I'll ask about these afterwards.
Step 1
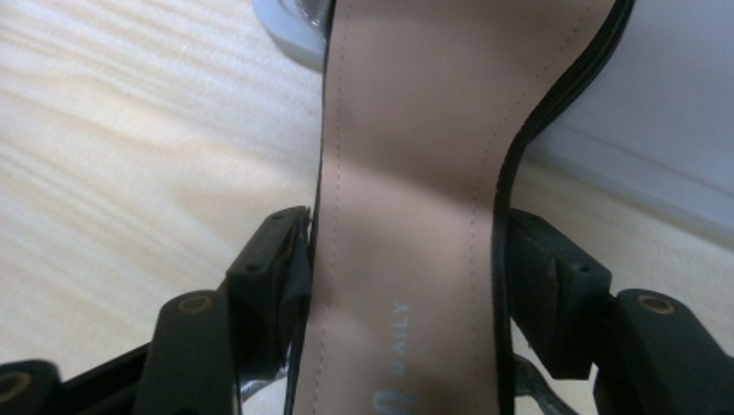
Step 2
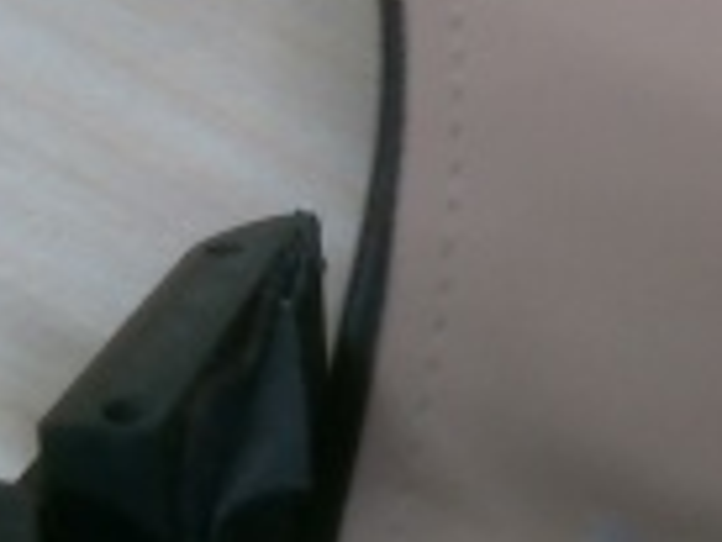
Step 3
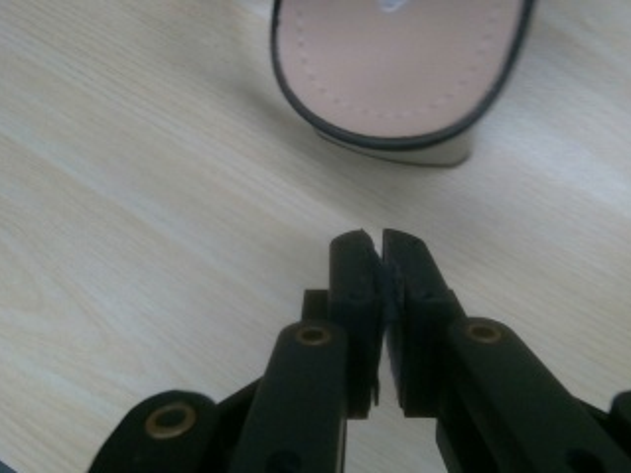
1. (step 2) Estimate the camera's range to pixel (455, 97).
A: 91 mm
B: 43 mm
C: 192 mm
A: 91 mm
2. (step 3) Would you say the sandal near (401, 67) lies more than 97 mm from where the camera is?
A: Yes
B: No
A: Yes
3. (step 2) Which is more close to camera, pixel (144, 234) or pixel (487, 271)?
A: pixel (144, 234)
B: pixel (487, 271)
B: pixel (487, 271)
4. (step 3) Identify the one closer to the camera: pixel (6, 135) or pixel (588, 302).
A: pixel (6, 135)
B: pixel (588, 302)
B: pixel (588, 302)
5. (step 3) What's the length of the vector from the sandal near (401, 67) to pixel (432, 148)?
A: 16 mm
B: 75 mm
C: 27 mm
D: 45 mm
C: 27 mm
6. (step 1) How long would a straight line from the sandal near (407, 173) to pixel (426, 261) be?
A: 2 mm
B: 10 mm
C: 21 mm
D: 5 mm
C: 21 mm
